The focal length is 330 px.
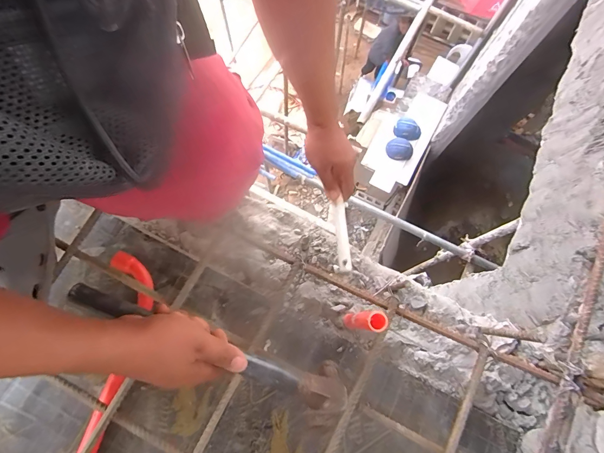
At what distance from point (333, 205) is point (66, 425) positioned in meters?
0.542

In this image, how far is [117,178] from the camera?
18.4 cm

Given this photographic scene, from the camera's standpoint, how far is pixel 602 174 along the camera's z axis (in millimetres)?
715

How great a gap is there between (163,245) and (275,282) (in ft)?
0.705

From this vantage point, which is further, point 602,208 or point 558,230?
point 558,230

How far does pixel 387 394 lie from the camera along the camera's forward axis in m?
0.560

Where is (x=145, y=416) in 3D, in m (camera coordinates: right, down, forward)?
(-0.239, 0.291, 0.511)

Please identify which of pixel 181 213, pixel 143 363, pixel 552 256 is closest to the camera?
pixel 143 363

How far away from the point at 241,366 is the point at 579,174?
895 mm

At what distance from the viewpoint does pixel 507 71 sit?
2.359m

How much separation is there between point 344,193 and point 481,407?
0.435 meters

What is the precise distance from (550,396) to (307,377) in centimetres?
49.2

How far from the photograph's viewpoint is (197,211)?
35.4 cm

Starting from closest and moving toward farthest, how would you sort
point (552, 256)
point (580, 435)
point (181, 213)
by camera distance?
point (181, 213)
point (580, 435)
point (552, 256)

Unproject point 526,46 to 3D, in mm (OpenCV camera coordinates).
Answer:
(1447, -1163, 2155)

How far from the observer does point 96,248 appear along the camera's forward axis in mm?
584

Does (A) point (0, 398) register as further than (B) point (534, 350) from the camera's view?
No

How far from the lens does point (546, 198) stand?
0.879 meters

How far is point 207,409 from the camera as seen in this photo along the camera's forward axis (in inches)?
20.64

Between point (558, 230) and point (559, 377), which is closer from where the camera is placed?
point (559, 377)

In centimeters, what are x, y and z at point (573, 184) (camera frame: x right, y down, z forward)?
(65.5, -10.1, 80.4)

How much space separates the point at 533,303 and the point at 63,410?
89.8 cm

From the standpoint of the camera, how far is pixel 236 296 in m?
0.588
